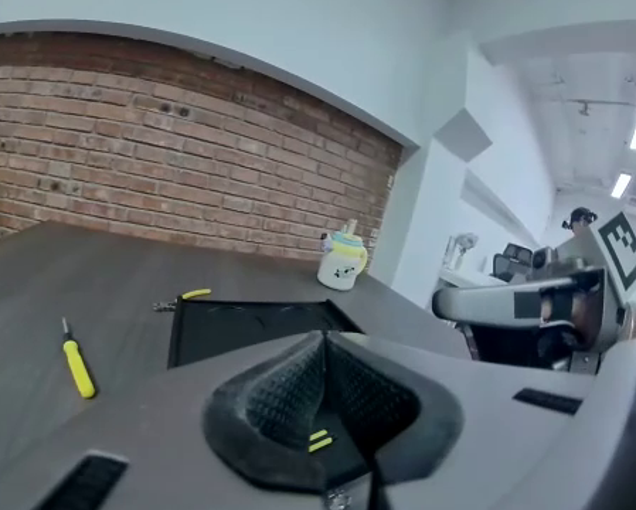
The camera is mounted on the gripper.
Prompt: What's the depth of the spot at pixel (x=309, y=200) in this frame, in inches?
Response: Around 36.3 in.

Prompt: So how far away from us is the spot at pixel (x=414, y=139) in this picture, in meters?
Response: Around 0.922 m.

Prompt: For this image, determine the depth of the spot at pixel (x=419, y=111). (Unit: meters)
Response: Around 0.887 m.

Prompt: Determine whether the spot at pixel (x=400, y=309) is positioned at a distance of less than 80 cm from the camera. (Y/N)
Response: Y.

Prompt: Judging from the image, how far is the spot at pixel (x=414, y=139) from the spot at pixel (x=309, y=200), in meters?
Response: Around 0.621 m.

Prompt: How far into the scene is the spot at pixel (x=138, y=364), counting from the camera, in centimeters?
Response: Around 21.0 cm.

